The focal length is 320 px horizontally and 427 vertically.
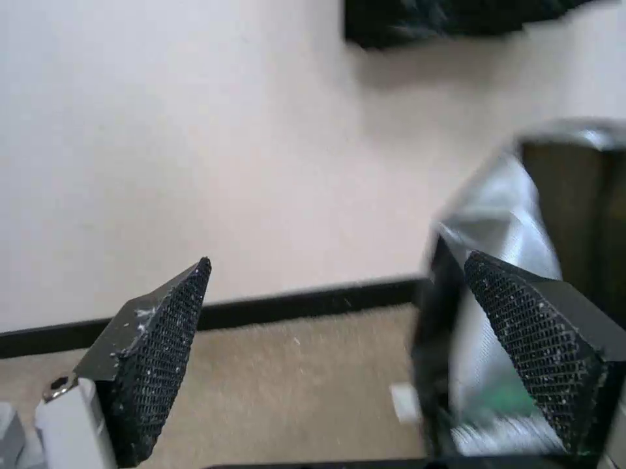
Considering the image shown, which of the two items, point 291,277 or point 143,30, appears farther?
point 291,277

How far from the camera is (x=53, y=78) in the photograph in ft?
1.654

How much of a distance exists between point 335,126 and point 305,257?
0.204 m

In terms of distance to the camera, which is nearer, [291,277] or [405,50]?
[405,50]

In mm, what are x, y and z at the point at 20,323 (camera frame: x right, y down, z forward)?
(-629, 138, 675)

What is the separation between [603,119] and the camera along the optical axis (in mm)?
550

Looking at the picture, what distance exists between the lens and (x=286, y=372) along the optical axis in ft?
1.924

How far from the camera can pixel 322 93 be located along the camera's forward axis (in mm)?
527

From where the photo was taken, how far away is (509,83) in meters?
0.527

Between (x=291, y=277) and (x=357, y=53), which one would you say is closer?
(x=357, y=53)

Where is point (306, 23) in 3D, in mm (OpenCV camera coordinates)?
(-10, -249, 489)

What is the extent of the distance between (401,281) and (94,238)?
610mm

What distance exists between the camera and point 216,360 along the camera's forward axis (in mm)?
626

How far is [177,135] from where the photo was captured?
543 mm

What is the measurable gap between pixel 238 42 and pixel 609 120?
2.100ft

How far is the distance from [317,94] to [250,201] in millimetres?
189

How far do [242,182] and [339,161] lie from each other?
0.178 metres

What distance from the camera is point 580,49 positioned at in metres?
0.507

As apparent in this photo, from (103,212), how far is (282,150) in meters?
0.351

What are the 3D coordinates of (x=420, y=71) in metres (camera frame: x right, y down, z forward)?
(0.176, -0.204, 0.519)

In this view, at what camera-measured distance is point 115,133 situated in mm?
538
